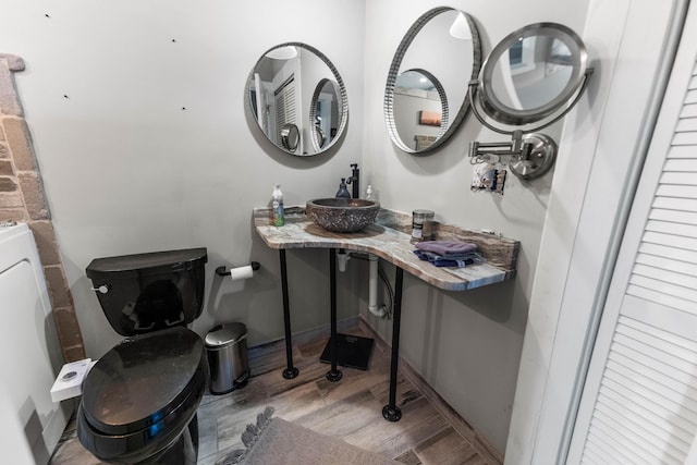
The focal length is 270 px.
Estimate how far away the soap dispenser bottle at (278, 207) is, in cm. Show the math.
Opposite edges: (276, 184), (279, 226)
Real size ≈ 22.8 cm
Apparent size = √((279 - 276)² + (226 - 184)²) = 42 px
Depth = focal length · real size / apparent size = 270 · 22.8 / 42 = 146.6 cm
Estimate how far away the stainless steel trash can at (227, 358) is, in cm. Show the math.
Opposite edges: (223, 323), (230, 392)
Real size ≈ 37.2 cm
Apparent size = √((230 - 223)² + (392 - 323)²) = 69 px
Depth = focal length · real size / apparent size = 270 · 37.2 / 69 = 145.6 cm
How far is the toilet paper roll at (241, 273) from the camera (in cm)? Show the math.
Opposite edges: (230, 275), (253, 270)
Real size ≈ 13.1 cm
Apparent size = √((253 - 230)² + (275 - 270)²) = 24 px
Depth = focal length · real size / apparent size = 270 · 13.1 / 24 = 147.4 cm
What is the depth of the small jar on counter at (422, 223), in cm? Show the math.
Opposite edges: (422, 209), (422, 240)
Real size ≈ 13.9 cm
Apparent size = 240 - 209 = 31 px
Depth = focal length · real size / apparent size = 270 · 13.9 / 31 = 121.1 cm
